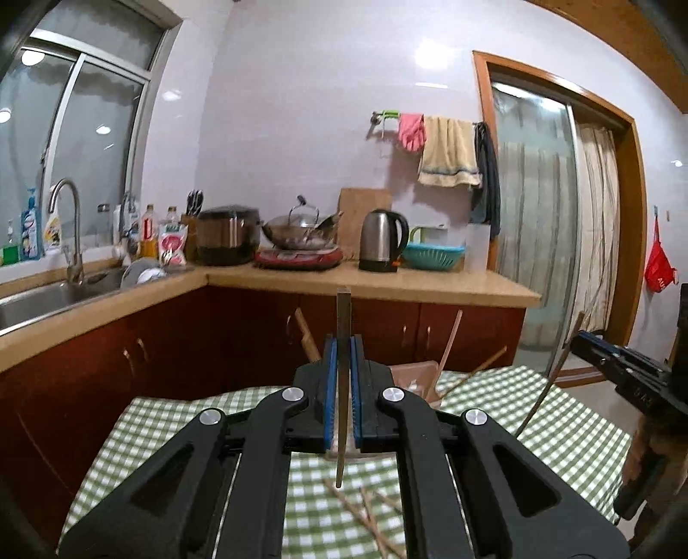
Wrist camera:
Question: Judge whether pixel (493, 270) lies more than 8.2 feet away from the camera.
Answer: no

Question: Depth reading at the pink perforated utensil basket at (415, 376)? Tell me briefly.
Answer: 1.3 feet.

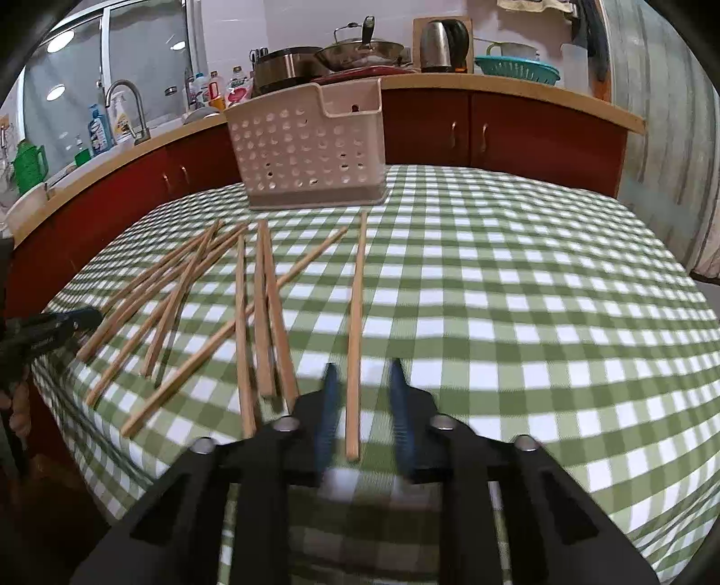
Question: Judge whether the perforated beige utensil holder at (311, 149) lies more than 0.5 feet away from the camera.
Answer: yes

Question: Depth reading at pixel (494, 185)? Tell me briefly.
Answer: 1.1 feet.

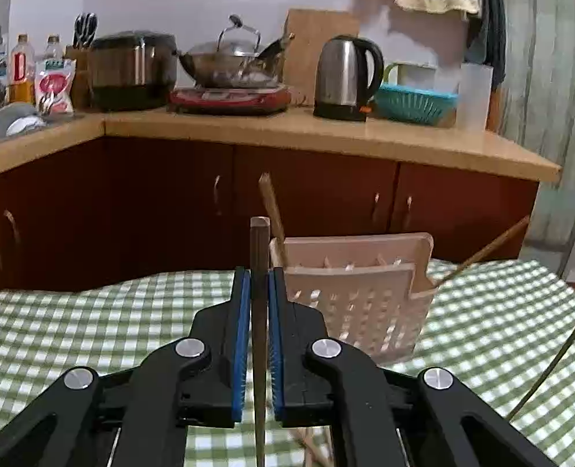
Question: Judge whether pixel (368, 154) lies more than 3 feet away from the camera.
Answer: no

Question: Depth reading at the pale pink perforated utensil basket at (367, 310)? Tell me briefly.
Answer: 1.2 feet.

